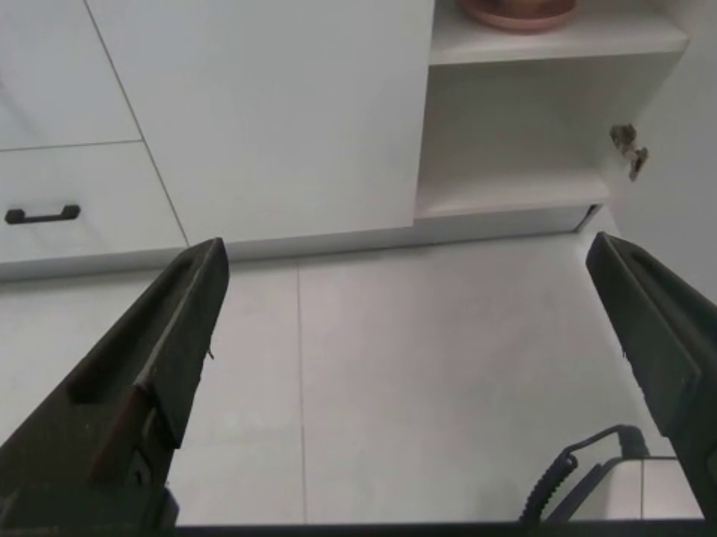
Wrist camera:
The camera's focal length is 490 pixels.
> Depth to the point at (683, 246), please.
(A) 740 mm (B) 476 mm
(A)
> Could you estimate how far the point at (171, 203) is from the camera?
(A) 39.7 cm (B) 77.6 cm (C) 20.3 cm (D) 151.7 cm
(B)
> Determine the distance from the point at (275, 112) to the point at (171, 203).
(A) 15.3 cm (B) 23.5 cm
(B)
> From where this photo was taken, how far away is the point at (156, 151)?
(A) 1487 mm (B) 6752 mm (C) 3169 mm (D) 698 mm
(D)
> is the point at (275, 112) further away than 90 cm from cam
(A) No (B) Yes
(A)
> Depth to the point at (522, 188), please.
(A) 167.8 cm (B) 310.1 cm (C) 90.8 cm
(C)
